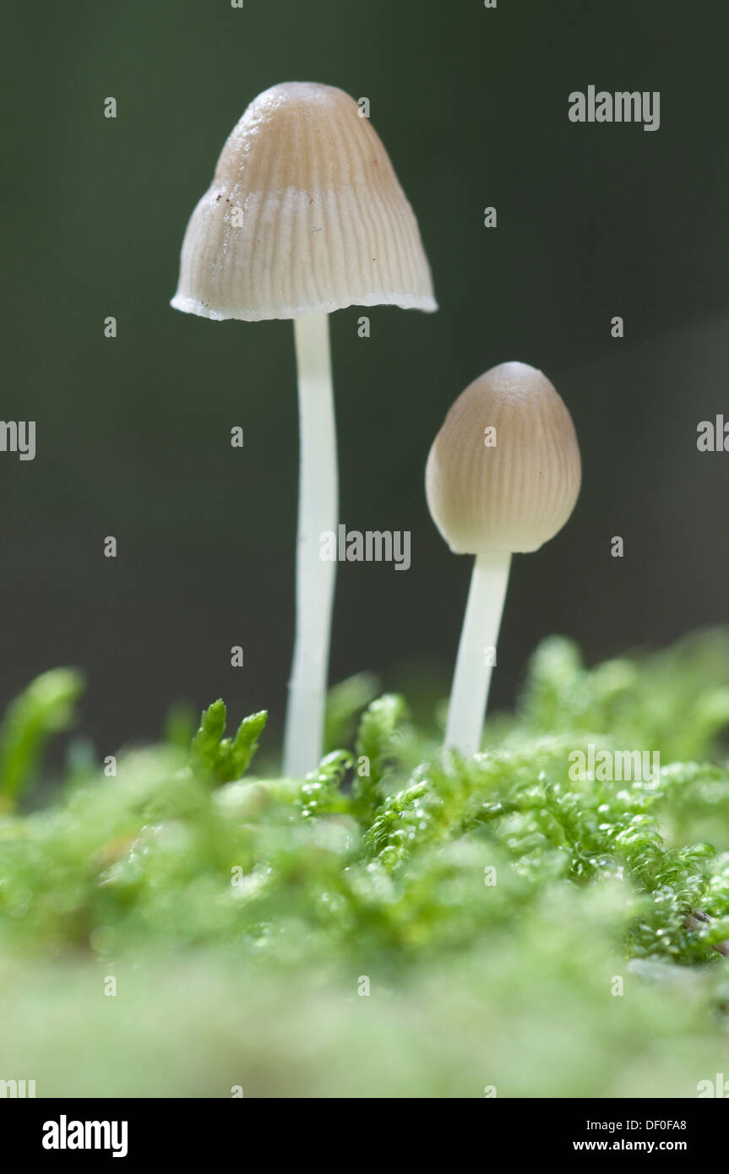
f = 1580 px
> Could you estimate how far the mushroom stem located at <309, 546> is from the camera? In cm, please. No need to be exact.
It's roughly 10 centimetres from the lens.
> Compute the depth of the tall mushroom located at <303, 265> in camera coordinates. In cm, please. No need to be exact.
I'd estimate 9 centimetres.
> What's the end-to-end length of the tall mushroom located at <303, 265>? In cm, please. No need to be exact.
Around 4 centimetres long.
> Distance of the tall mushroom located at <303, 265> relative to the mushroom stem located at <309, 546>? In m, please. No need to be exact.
Roughly 0.02 metres in a straight line.
